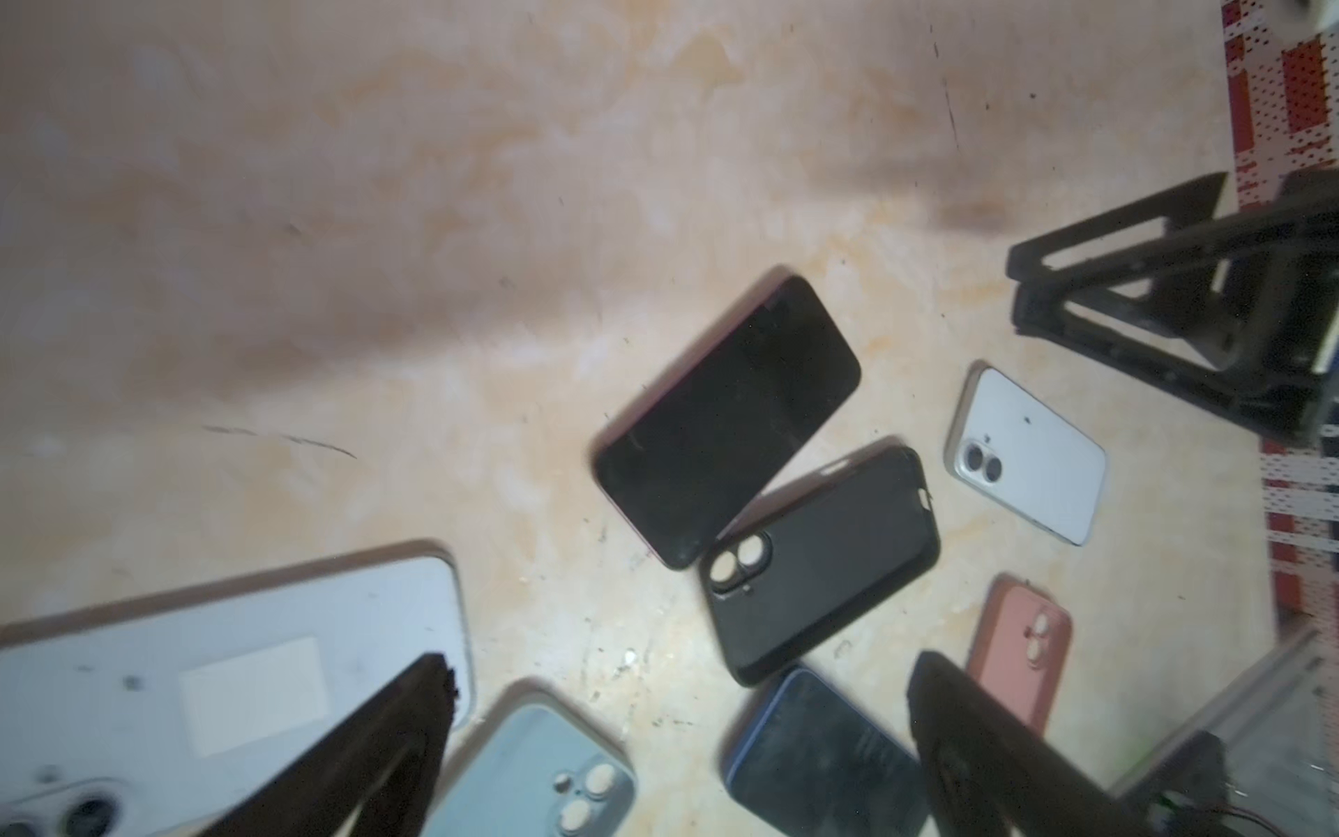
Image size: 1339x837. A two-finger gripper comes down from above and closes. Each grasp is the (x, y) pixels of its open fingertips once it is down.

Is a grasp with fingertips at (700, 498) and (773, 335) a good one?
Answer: No

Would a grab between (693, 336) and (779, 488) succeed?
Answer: Yes

